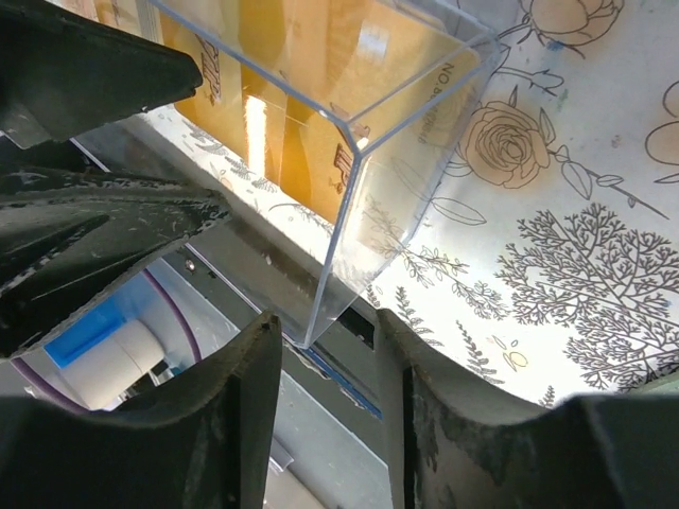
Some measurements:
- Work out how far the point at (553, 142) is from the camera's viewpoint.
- 12.4 centimetres
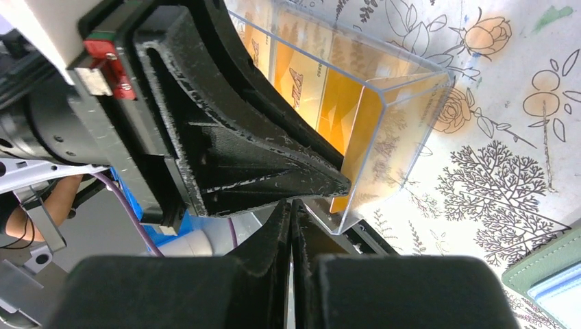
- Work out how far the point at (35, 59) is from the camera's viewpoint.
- 11.1 centimetres
